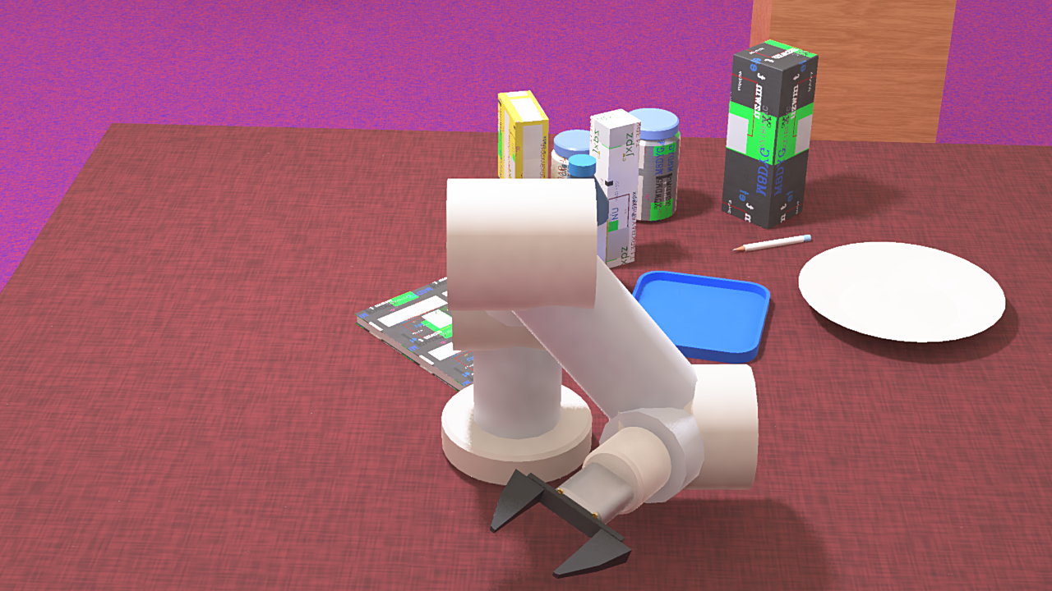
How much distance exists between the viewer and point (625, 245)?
1.851 m

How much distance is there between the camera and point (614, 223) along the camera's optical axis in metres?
1.827

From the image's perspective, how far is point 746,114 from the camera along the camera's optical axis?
1902 millimetres

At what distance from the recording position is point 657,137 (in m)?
1.897

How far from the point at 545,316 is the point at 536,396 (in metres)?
0.186

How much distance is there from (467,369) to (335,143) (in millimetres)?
614

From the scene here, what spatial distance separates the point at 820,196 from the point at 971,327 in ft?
1.193

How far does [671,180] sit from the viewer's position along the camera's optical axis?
1932 millimetres

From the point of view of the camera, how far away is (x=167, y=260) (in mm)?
1861

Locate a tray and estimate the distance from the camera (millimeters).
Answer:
[706, 313], 1760 millimeters

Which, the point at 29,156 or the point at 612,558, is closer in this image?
the point at 612,558

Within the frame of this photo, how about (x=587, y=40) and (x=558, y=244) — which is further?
(x=587, y=40)

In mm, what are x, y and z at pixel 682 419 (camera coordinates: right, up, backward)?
(131, -104, -1347)

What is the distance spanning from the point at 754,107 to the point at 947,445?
0.517m

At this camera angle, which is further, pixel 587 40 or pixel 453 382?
pixel 587 40

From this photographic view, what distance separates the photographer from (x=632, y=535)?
1426mm

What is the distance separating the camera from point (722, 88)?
410.2cm

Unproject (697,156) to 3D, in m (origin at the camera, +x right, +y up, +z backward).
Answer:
(0.226, 0.184, -2.125)
